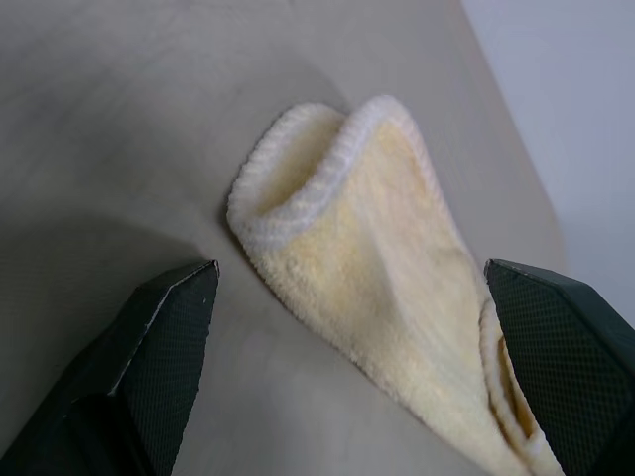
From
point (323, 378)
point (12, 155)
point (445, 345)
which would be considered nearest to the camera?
point (12, 155)

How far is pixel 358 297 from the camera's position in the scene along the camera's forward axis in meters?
0.13

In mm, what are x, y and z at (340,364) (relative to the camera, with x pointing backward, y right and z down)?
(-130, 8, 42)

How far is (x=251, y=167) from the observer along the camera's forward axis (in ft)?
0.37

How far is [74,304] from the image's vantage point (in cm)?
7.5

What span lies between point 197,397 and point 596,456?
0.08 m

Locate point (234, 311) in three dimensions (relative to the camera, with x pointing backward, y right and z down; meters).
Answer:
(-0.102, -0.022, 0.019)

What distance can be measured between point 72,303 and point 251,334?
1.73 inches

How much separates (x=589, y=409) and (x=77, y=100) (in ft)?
0.37

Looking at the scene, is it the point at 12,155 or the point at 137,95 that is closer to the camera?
the point at 12,155

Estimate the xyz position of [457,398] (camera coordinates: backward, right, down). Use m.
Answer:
(-0.179, 0.065, 0.073)

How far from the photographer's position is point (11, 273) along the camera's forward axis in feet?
0.23

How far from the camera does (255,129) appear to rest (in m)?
0.12

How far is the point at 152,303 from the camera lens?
0.07m

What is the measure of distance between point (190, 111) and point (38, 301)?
59mm

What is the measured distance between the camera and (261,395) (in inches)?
4.02

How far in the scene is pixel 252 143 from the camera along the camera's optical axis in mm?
119

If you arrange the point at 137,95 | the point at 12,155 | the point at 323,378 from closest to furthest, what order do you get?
the point at 12,155, the point at 137,95, the point at 323,378

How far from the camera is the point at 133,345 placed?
61 mm

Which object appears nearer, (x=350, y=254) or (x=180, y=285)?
(x=180, y=285)

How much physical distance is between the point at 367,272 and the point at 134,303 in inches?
3.32

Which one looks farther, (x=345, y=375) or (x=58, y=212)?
(x=345, y=375)

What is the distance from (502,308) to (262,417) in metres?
0.07
